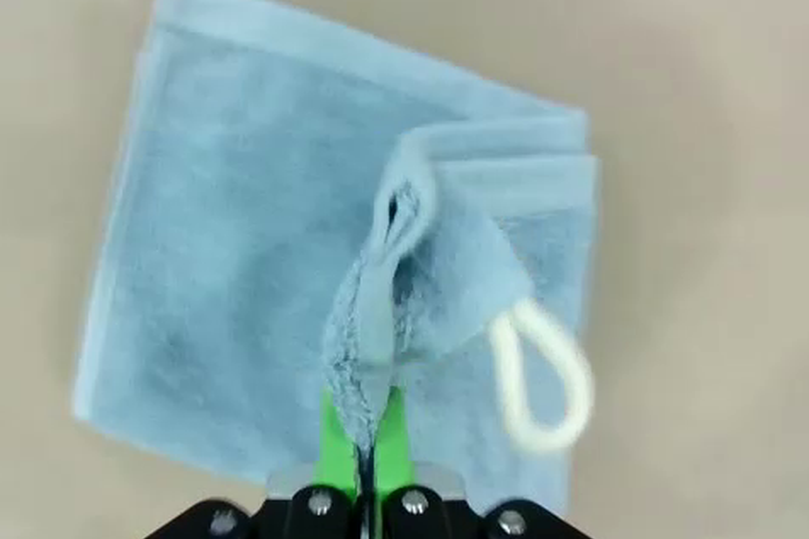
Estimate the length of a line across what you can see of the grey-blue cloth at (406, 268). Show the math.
Real span: about 19.7 cm
Edges: (111, 208), (581, 304)
Span in pixels = sqrt((581 - 111)^2 + (304 - 208)^2) = 480 px
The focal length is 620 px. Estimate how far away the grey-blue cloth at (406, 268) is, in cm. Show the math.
Depth = focal length * real span / span in pixels = 620 * 19.7 / 480 = 25.4 cm
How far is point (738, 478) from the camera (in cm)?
26.9
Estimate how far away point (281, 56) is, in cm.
22.9
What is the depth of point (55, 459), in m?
0.253
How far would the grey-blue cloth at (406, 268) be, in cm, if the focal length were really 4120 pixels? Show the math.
Depth = focal length * real span / span in pixels = 4120 * 19.7 / 480 = 169.1 cm
